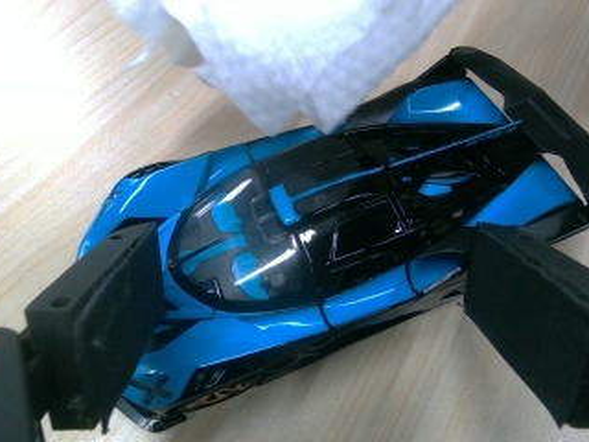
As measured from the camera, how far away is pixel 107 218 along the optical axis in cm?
9.9

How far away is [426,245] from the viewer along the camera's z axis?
0.094 m

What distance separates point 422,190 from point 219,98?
0.101m

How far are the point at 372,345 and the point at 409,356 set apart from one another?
1.1 centimetres

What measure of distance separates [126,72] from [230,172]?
0.101m

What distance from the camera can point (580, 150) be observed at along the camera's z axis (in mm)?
100

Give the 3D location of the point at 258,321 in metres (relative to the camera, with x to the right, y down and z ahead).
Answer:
(-0.008, 0.022, 0.087)

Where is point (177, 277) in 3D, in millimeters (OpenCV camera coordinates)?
(-27, 13, 92)

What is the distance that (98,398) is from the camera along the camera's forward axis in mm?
60

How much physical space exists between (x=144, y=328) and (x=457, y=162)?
8.2cm

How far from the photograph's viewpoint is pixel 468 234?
9.6 cm

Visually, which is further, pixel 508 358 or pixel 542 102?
pixel 542 102

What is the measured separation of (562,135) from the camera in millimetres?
102

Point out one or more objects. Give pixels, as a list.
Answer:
- tissue (300, 46)

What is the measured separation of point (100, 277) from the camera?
0.066 meters

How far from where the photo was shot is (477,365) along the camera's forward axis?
11.4cm

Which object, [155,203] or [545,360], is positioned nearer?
[545,360]

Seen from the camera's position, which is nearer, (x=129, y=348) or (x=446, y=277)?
(x=129, y=348)
